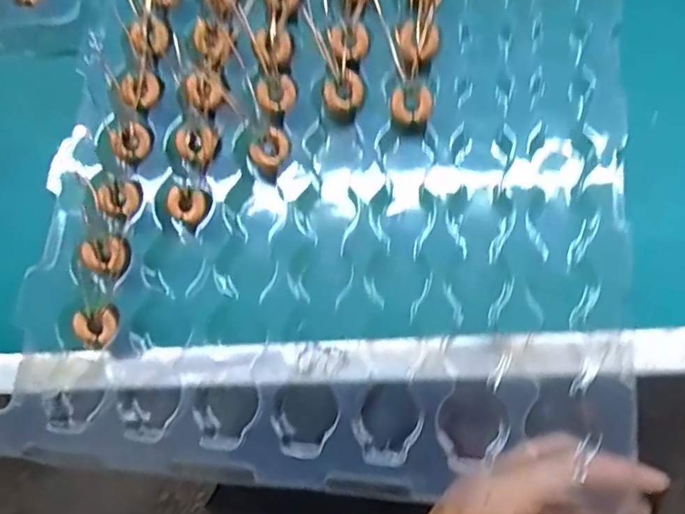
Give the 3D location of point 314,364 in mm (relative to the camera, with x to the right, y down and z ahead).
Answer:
(-13, 53, 269)

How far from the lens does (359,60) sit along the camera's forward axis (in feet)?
0.970

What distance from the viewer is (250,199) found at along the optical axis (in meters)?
0.291

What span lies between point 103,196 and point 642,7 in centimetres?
30.4

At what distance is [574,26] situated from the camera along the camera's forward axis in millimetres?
295

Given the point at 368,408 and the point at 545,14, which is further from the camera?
the point at 545,14

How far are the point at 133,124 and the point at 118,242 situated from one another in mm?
65

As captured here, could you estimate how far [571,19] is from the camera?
11.69 inches

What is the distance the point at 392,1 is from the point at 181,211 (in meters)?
0.162

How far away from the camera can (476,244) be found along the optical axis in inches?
10.65

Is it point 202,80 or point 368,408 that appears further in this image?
point 202,80

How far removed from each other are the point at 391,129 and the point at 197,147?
10.2 cm

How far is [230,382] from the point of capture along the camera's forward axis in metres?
0.274

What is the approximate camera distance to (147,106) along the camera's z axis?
30.9cm

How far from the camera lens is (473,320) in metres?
0.265

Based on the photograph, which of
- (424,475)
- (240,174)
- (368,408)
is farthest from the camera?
(240,174)

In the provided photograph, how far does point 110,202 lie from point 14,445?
0.409 ft

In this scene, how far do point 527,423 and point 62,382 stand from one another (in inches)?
8.93

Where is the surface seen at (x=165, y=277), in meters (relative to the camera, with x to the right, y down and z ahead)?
(-0.090, 0.011, 0.286)

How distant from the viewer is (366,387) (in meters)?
0.249

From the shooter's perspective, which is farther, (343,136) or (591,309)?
(343,136)

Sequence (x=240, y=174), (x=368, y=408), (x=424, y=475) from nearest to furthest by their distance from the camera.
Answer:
(x=424, y=475) < (x=368, y=408) < (x=240, y=174)

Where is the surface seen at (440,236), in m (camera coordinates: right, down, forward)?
(0.048, -0.010, 0.267)
